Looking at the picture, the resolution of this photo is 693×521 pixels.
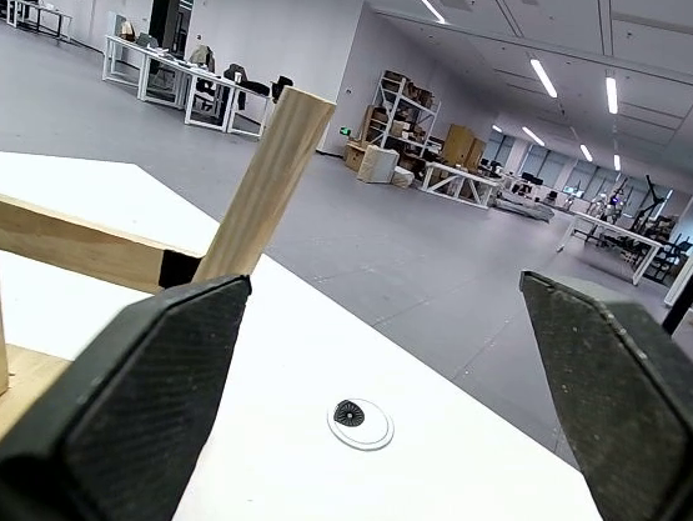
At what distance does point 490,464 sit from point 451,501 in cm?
6.4

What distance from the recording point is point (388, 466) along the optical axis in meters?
0.293

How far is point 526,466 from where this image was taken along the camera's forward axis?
0.332 m

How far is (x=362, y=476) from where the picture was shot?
0.279m

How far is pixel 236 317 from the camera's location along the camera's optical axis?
0.096m

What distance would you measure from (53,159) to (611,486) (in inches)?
33.63

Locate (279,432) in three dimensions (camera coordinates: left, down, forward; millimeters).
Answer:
(51, 132, 295)

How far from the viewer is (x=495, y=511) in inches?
11.04

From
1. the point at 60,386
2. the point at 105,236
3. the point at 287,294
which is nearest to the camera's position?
the point at 60,386

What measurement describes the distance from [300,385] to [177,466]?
28.9cm

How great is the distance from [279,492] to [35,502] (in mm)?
241

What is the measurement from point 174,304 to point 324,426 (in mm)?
275

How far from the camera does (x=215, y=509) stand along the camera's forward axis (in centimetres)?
23.2

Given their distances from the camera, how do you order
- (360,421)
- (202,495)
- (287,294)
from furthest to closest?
(287,294) > (360,421) > (202,495)

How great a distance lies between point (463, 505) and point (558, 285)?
26.9 centimetres

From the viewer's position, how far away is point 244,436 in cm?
28.3

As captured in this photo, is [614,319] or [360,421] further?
[360,421]

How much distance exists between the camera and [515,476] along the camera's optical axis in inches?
12.52

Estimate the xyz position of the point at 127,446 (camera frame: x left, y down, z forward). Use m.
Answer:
(0.031, 0.027, 0.057)

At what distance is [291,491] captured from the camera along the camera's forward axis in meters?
0.254

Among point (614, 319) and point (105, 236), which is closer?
point (614, 319)

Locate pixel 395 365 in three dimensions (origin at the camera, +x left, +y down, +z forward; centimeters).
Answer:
(-5.5, 11.8, 42.2)
